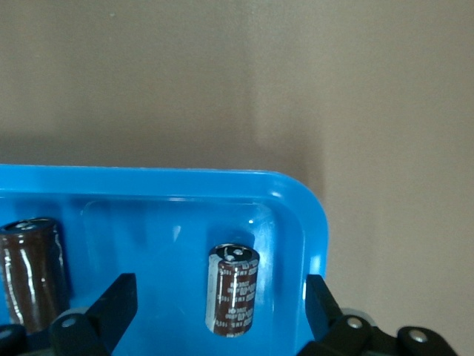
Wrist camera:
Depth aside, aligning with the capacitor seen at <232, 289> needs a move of 6 millimetres to the right and 4 millimetres up.
